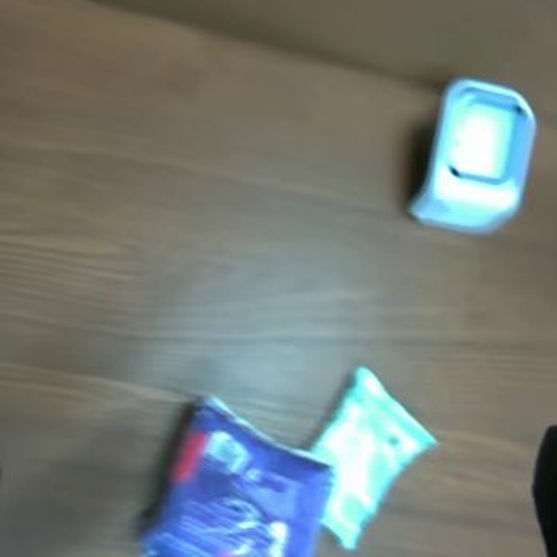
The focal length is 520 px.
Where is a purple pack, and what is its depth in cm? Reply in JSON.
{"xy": [246, 498], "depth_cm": 38.8}
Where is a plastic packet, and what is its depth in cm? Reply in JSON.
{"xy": [374, 438], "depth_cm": 45.9}
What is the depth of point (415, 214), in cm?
53.8
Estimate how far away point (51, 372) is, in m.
0.446
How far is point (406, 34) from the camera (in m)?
0.532
